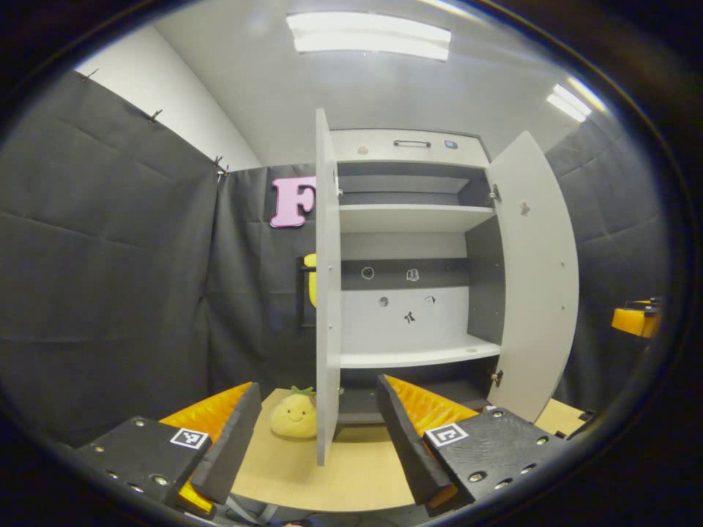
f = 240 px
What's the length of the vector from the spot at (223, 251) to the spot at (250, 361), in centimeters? roughly 20.2 centimeters
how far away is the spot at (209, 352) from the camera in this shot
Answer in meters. I'd estimate 0.310 meters.
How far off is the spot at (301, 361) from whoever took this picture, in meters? I'd estimate 0.288 meters.
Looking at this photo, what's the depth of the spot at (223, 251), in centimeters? Close to 32.9 centimeters.
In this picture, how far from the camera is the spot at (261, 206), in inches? Around 13.3 inches.
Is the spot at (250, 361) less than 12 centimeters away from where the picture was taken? No
